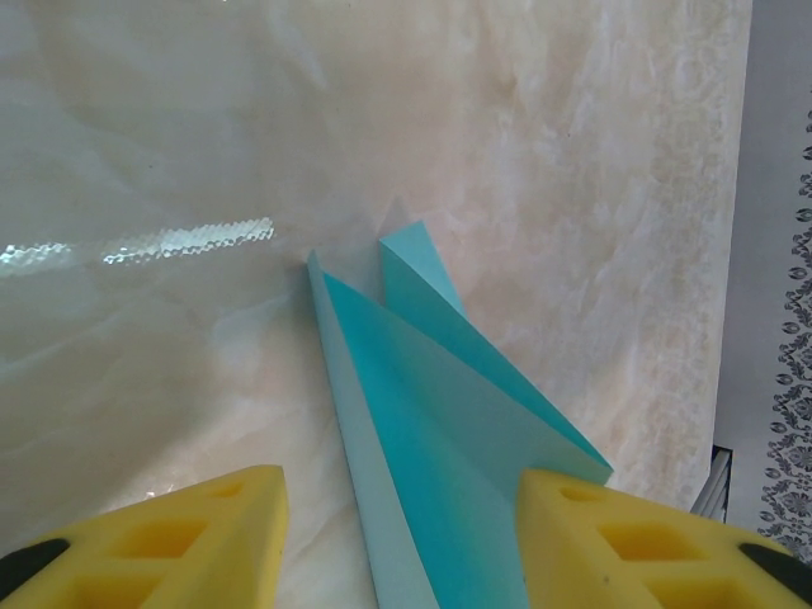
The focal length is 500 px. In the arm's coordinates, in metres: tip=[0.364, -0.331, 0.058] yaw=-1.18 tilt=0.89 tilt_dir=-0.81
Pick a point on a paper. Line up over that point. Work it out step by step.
Paper: pixel (444, 424)
Where the gripper would land: (275, 432)
Error right in the image ~ 0.012 m
Error up in the image ~ 0.010 m
Image right, in the arm's axes = (cos(yaw), sin(yaw)) = (cos(-1.18), sin(-1.18)) = (0.381, -0.925)
Image up, in the arm's axes = (-sin(yaw), cos(yaw)) = (0.925, 0.381)
Move = error right * image right + error up * image up = 0.012 * (0.381, -0.925) + 0.010 * (0.925, 0.381) = (0.014, -0.007) m
Target = tip + move = (0.364, -0.331) + (0.014, -0.007) = (0.378, -0.338) m
Length of the move = sqrt(0.014**2 + (-0.007)**2) = 0.016 m
Lined up to begin with (within 0.02 m)? 0.016 < 0.02, so yes
